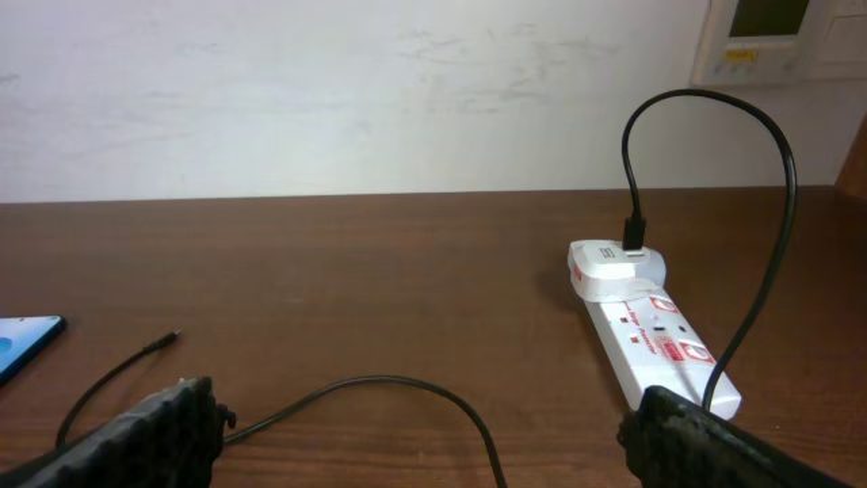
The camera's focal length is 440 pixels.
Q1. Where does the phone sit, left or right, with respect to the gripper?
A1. left

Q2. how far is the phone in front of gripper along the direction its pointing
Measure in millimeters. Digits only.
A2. 232

